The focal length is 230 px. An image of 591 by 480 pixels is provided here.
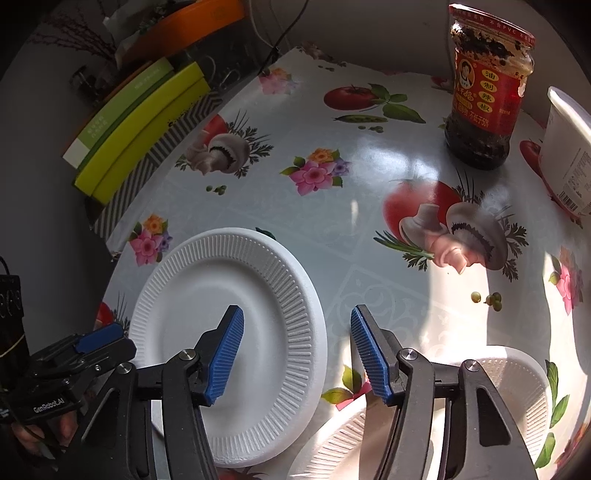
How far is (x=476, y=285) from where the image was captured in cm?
10.8

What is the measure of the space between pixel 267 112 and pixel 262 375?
27.3cm

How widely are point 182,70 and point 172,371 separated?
41.5 cm

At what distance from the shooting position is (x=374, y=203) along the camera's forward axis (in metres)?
0.155

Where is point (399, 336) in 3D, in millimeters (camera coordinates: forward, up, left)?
(114, -49, -60)

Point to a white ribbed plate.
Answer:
(261,345)

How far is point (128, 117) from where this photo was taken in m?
0.226

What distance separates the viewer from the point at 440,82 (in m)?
0.202

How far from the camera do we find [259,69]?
0.384 meters

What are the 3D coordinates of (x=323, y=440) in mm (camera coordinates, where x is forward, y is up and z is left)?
(82, -92, -14)

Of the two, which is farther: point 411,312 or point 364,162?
point 364,162

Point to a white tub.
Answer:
(565,148)

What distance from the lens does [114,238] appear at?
0.270 m

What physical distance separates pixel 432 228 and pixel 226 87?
44.3 cm

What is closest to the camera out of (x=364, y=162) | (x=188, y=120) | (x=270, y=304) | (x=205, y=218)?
(x=270, y=304)

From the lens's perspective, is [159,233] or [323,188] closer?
[323,188]

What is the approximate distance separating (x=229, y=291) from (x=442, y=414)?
162mm

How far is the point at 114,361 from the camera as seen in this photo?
116 mm

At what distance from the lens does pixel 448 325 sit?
0.106 meters
